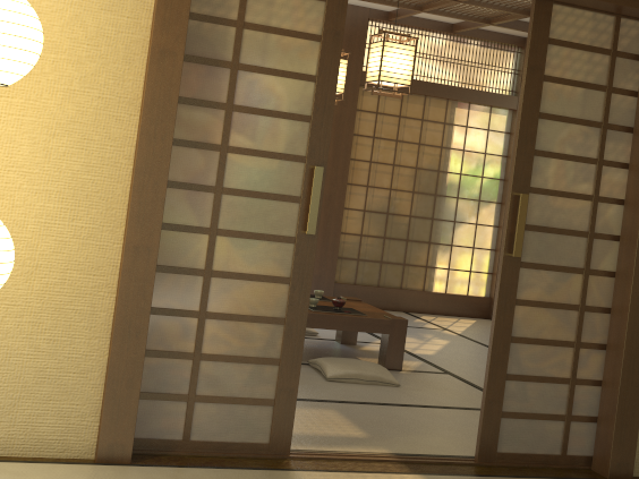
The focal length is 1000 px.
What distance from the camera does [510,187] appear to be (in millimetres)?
4783

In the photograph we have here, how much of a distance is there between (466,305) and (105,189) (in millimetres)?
7036

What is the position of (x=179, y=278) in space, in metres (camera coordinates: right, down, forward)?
(-0.60, 0.16, 4.31)

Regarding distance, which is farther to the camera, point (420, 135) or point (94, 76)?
point (420, 135)

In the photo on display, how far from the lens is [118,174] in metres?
4.05

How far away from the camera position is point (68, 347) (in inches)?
160

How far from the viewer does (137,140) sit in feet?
13.2

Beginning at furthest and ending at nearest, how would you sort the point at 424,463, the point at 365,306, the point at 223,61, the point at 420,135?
the point at 420,135 > the point at 365,306 > the point at 424,463 > the point at 223,61

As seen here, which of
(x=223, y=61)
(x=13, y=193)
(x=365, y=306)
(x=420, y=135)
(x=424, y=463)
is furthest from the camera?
(x=420, y=135)

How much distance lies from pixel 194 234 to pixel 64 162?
0.65m

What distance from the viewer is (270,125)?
14.3ft

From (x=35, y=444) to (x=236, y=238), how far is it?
3.82 ft

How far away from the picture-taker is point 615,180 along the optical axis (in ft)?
16.3

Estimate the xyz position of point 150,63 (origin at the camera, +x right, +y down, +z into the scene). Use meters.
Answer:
(-0.68, -0.71, 3.99)

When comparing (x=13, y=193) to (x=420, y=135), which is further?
(x=420, y=135)

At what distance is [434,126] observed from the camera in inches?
407

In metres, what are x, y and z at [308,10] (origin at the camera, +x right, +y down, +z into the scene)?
(-0.05, -1.01, 4.37)

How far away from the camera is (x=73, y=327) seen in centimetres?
405

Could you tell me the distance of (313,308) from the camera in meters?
6.92

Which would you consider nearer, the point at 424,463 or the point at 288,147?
the point at 288,147

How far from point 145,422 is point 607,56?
2785 millimetres

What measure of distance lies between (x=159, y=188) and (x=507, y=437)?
211cm

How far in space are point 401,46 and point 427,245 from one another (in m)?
4.66
